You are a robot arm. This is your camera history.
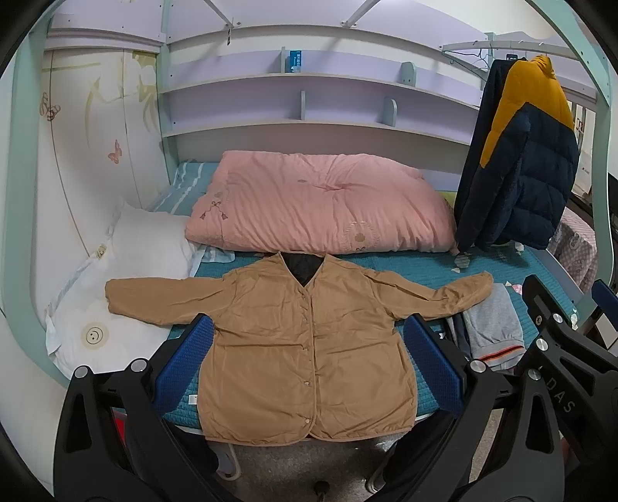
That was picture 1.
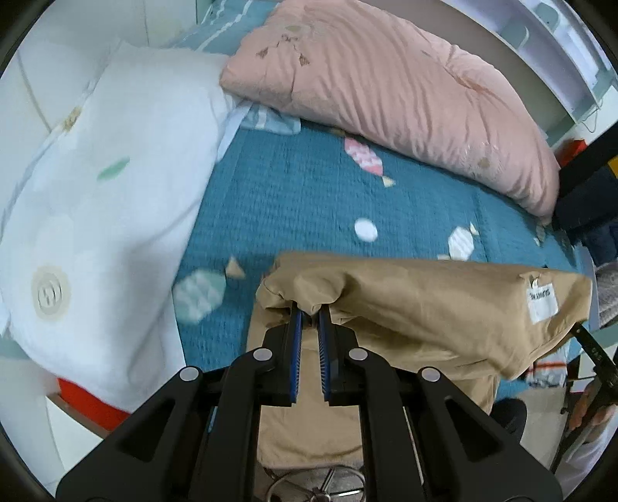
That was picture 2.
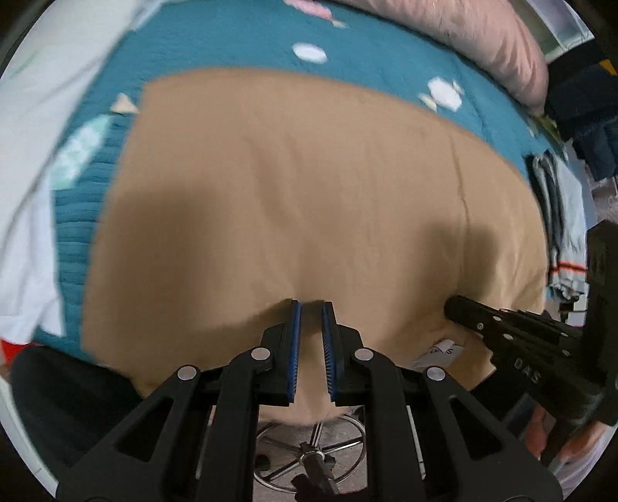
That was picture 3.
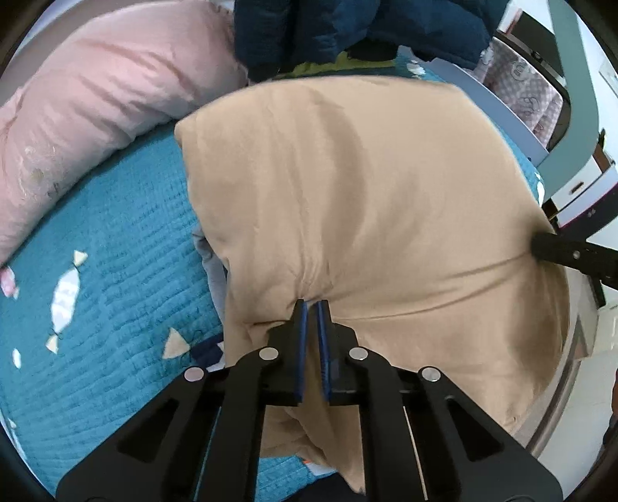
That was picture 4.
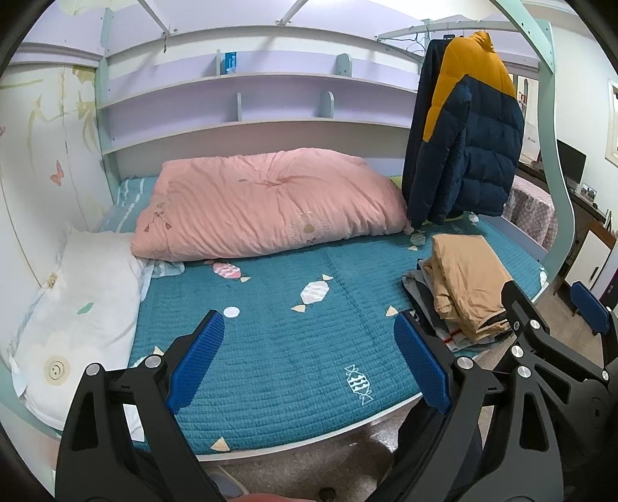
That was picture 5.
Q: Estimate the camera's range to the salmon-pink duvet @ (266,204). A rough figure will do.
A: That's 28 inches.
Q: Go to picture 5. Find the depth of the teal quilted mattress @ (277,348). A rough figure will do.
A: 19 inches, roughly.
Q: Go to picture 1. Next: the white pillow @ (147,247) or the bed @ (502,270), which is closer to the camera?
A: The white pillow, by the look of it.
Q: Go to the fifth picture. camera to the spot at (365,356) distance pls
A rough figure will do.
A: 19 inches from the camera.
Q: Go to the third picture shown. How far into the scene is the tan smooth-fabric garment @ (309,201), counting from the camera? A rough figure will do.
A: About 6 inches.
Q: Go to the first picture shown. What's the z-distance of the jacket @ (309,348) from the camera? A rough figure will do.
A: 20 inches, roughly.
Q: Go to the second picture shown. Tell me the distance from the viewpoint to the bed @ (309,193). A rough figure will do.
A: The bed @ (309,193) sits about 16 inches away.
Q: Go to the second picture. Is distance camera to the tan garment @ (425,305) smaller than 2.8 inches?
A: no
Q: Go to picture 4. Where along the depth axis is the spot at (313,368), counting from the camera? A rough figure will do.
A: It's about 4 inches away.
